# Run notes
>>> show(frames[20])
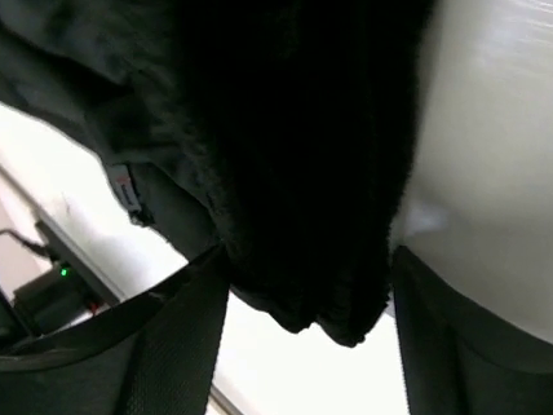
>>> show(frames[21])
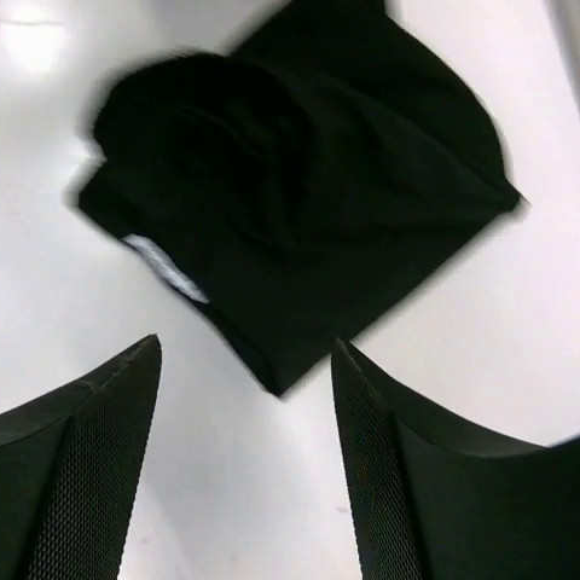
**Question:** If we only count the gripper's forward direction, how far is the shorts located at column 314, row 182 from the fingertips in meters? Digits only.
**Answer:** 0.187

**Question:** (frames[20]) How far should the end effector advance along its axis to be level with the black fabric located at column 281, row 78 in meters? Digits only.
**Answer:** 0.009

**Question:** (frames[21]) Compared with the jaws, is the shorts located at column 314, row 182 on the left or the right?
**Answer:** right

